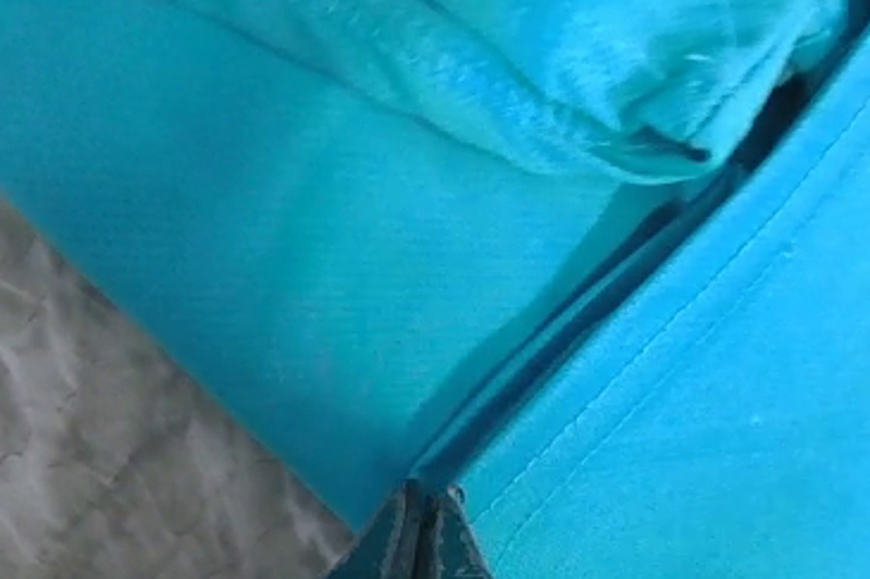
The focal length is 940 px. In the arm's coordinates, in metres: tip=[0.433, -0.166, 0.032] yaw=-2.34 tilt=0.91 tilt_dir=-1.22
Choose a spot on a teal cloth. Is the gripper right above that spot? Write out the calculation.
Teal cloth: at (406, 117)
Where the gripper would land: (392, 500)
Gap right in the picture: about 0.000 m
Gap up in the picture: about 0.064 m
Picture right, in the arm's axes = (cos(yaw), sin(yaw)) = (cos(-2.34), sin(-2.34)) = (-0.696, -0.718)
Picture up, in the arm's axes = (-sin(yaw), cos(yaw)) = (0.718, -0.696)
Move = gap right * picture right + gap up * picture up = 0.000 * (-0.696, -0.718) + 0.064 * (0.718, -0.696) = (0.046, -0.045) m
New position = tip + move = (0.433, -0.166) + (0.046, -0.045) = (0.479, -0.211) m
Distance to move = sqrt(0.046^2 + (-0.045)^2) = 0.064 m
Lined up (within 0.02 m)? 0.064 >= 0.02, so no
